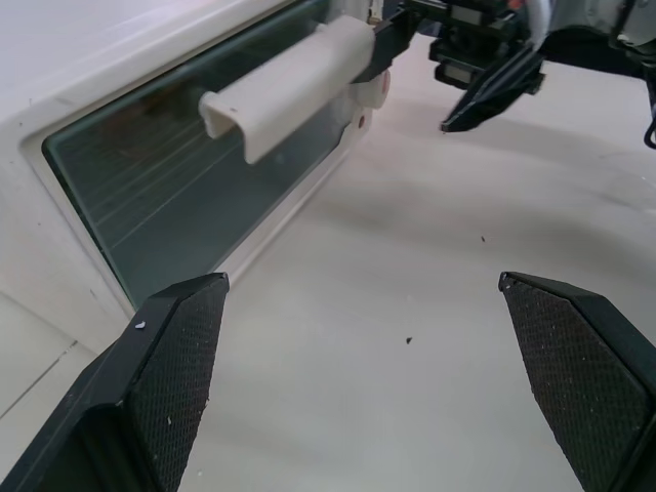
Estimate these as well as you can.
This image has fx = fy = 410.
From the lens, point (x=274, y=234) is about 33 centimetres away.
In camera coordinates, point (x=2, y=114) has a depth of 13 centimetres.
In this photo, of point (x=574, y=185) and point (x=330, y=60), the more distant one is point (x=574, y=185).
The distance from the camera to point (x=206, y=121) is 18 centimetres.
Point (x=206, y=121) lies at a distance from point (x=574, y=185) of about 37 centimetres.
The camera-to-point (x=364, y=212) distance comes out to 36 centimetres.
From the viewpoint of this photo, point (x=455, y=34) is 24 centimetres away.
